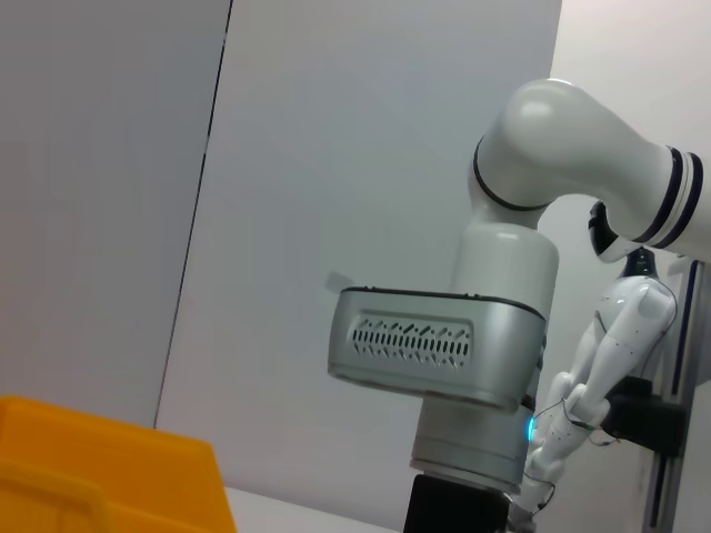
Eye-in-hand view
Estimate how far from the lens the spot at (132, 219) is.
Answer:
about 0.72m
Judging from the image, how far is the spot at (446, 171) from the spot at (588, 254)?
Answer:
about 1.84m
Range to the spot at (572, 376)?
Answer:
about 2.01m
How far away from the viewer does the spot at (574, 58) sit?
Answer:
about 2.55m
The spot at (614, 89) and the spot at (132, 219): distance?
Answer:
about 2.25m
